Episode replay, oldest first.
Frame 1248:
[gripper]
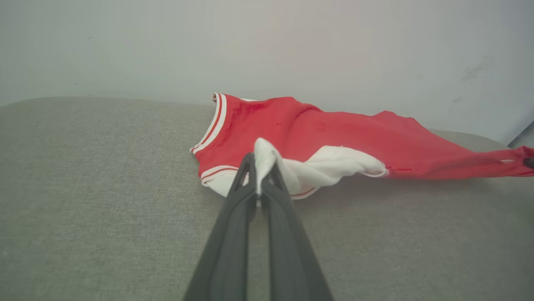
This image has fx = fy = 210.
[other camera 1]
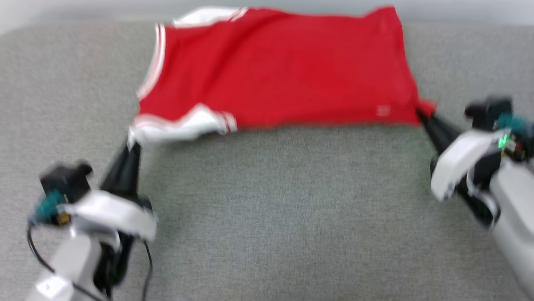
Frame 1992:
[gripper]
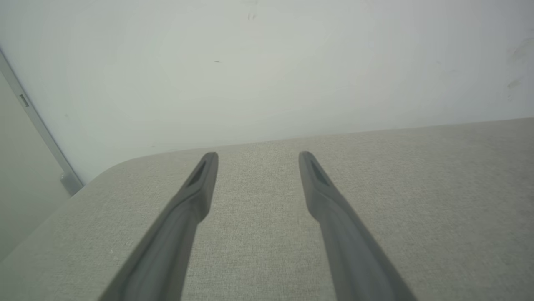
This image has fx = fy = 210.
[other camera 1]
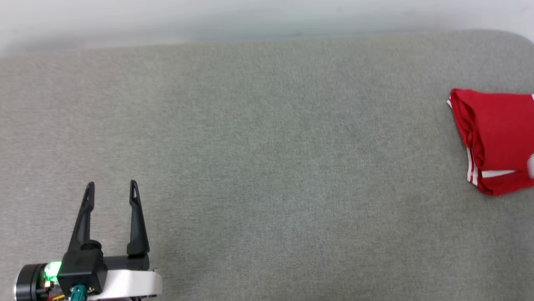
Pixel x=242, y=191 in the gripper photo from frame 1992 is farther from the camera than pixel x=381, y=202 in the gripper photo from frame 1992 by 0.053 metres.
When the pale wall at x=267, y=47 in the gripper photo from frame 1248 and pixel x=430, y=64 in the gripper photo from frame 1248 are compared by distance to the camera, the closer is the pale wall at x=267, y=47 in the gripper photo from frame 1248.
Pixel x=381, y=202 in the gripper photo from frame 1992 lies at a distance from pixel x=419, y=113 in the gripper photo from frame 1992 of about 0.507 metres.
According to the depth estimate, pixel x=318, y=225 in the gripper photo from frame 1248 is 0.199 metres from the camera.
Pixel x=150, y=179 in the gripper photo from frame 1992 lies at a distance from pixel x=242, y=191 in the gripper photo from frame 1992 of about 0.187 metres.
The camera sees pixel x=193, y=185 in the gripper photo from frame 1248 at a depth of 0.211 metres.
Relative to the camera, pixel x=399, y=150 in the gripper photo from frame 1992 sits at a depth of 0.337 metres.
